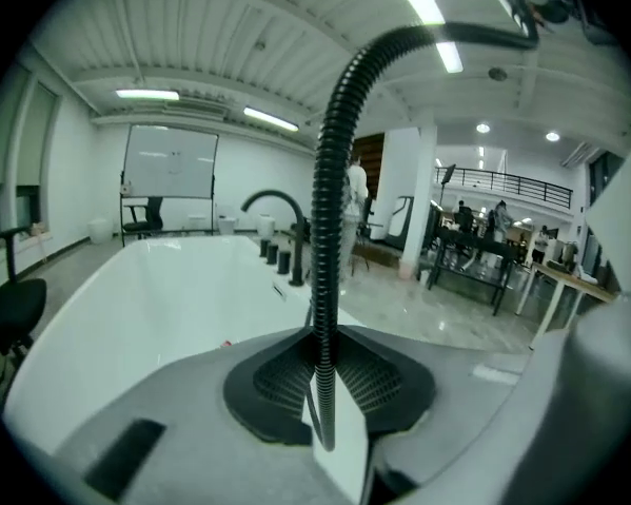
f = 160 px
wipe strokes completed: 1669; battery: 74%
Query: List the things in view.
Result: A white bathtub with a black faucet, a black ribbed tube, a whiteboard on a stand, black chairs, tables, ceiling lights and a few people are in view.
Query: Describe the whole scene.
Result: A wide-angle view shows a large white room with a white bathtub and black faucet near the camera, and a black ribbed tube rising in front. A whiteboard on a stand and chairs are on the left, while people and tables are further back on the right. A railing runs along an upper level in the background.
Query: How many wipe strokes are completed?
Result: 1669 wipe strokes
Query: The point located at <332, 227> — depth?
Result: Approximately 8 cm.
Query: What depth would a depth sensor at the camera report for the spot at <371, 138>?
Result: Approximately 330 cm.
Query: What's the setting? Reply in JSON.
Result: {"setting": "large indoor workspace with white walls and a shiny floor"}
